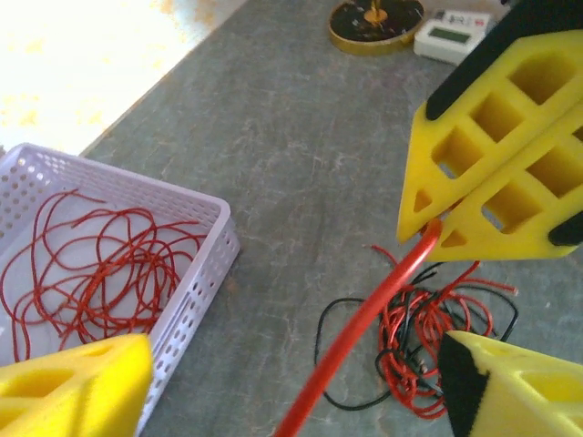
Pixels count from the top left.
[request] Please tell me whether the point at (46, 243) or the point at (243, 379) is farther from the camera.
[reply] The point at (46, 243)
[request] With the point at (155, 341) as zero, what's the depth of the point at (120, 58)?
[reply] 27.5 cm
[request] Tell me the distance from the viewpoint to the point at (437, 294).
[reply] 33.5 cm
[request] Is the point at (241, 401) more distant from the camera than 20 cm? Yes or no?
[reply] Yes
[request] If I'm looking through this camera, how far away is the point at (123, 85)?
[reply] 58.2 cm
